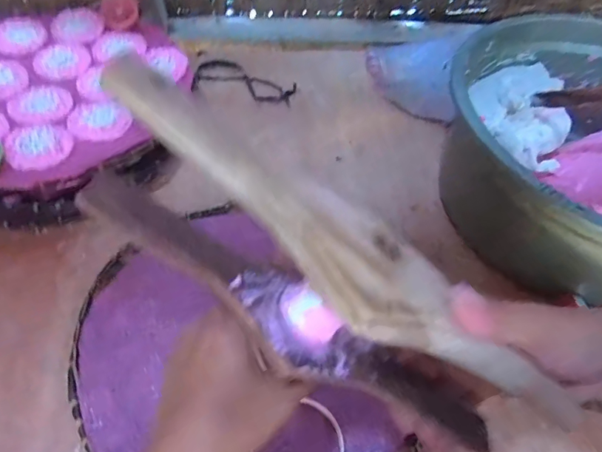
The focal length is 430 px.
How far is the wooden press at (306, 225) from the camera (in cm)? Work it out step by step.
Edge pixels: (122, 53), (569, 428)
Actual size ≈ 29.6 cm
Size in the image = √((569 − 122)² + (428 − 53)²) = 583 px
Depth = focal length × actual size / size in the image = 430 × 29.6 / 583 = 21.8 cm
